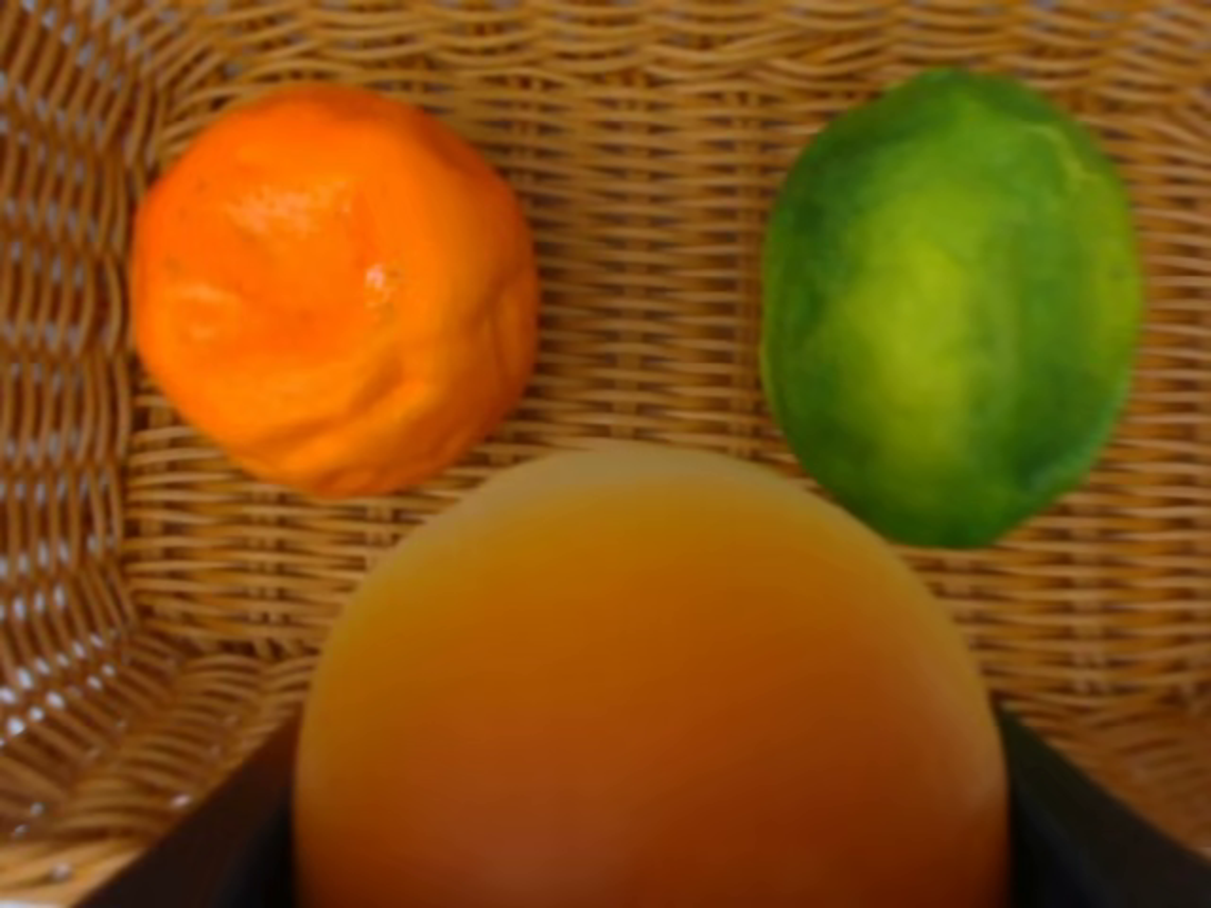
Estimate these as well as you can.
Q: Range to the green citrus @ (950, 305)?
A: 19 centimetres.
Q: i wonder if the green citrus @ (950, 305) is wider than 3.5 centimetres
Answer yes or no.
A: Yes.
